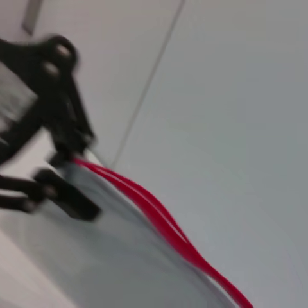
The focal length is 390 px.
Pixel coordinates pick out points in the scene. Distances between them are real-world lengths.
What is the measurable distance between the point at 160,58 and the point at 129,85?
0.073m

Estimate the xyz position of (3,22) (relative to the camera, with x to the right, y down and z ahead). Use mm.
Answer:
(-290, -254, 774)

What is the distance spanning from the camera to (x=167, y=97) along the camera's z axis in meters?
0.536

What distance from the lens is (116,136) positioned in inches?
24.56

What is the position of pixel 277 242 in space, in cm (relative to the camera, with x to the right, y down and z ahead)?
(13.0, 9.3, 40.4)

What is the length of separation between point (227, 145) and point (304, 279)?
0.168 metres

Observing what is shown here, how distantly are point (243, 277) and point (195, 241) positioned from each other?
0.081 m

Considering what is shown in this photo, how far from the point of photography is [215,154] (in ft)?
1.550

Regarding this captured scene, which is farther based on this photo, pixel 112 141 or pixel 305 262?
pixel 112 141

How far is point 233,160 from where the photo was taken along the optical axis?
1.484 ft

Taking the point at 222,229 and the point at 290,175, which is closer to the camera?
the point at 290,175

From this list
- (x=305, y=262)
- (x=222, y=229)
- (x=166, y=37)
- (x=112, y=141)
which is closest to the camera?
(x=305, y=262)

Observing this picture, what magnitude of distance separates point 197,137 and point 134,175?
135 mm

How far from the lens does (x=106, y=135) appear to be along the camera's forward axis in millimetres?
643

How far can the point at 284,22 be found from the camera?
40.0 cm

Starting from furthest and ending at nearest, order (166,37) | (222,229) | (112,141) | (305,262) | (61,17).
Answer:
1. (61,17)
2. (112,141)
3. (166,37)
4. (222,229)
5. (305,262)

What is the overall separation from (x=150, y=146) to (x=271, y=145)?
7.90 inches

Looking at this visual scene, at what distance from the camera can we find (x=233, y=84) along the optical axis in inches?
17.81

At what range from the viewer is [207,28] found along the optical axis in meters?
0.480

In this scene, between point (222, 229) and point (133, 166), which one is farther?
point (133, 166)

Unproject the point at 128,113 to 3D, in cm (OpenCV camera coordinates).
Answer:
(-3.9, -6.3, 60.1)

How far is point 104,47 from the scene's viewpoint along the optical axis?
64.4 cm

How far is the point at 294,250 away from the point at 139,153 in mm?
272
